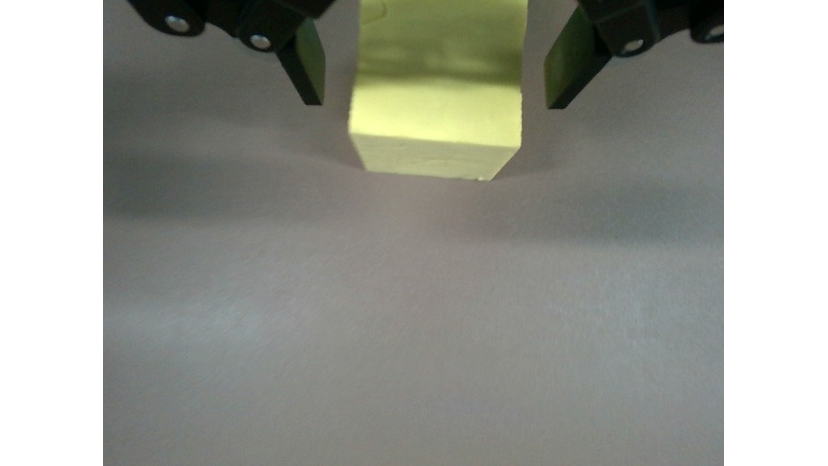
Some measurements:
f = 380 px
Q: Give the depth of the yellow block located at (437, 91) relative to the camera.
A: roughly 132 millimetres
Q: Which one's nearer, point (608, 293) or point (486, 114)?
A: point (486, 114)
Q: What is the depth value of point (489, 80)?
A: roughly 133 millimetres
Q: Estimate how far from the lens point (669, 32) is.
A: roughly 106 millimetres
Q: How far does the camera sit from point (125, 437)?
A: roughly 180 millimetres
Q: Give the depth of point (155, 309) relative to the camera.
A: roughly 185 millimetres
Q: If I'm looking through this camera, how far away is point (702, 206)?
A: roughly 191 millimetres
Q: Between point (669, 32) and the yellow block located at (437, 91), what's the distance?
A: roughly 70 millimetres
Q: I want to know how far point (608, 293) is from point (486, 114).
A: roughly 116 millimetres
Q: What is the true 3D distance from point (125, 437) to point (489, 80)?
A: roughly 230 millimetres
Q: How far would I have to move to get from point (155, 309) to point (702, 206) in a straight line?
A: roughly 281 millimetres
